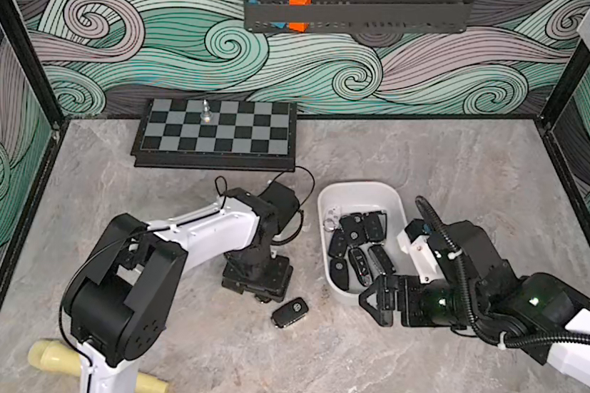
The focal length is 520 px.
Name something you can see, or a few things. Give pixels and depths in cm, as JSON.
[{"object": "black chessboard", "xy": [173, 133], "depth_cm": 115.9}]
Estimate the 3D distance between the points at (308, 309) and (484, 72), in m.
0.68
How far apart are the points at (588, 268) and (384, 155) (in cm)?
44.9
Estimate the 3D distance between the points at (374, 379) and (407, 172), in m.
0.46
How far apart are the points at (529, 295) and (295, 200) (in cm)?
39.0
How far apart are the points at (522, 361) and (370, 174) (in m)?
0.46
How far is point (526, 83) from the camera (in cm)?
121.4
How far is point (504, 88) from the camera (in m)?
1.23
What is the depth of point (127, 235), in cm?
54.5
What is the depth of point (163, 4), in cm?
105.5
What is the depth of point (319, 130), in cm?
121.8
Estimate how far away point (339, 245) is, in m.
1.00
